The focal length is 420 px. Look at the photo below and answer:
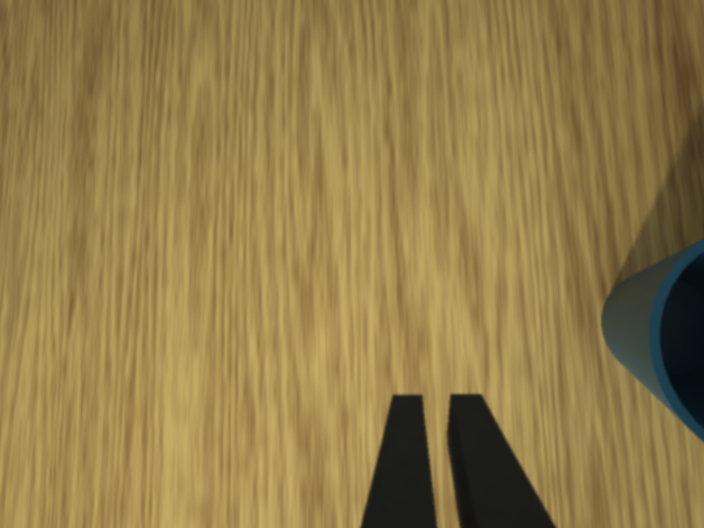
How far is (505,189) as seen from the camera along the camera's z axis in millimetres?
226

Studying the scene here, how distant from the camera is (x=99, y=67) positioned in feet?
1.02

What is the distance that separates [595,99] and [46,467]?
1.325 ft

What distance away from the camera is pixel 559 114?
22.0 centimetres

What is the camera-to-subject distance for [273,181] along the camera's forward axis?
0.27 m

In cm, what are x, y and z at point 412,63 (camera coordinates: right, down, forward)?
(3.7, -12.2, 24.6)

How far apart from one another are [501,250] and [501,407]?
0.08 metres

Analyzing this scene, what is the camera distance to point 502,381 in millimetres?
220

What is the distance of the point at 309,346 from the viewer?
9.88 inches

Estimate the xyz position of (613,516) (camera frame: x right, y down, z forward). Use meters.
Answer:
(0.129, 0.124, 0.201)

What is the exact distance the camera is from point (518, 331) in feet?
0.72

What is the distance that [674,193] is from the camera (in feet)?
0.66

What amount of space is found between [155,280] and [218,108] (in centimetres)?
11.9

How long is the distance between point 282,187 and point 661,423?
0.793 feet

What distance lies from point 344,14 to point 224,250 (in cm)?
16.8

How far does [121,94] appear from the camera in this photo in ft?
0.99

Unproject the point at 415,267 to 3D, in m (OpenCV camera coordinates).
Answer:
(0.037, 0.002, 0.237)

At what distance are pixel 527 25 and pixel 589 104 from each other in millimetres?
60
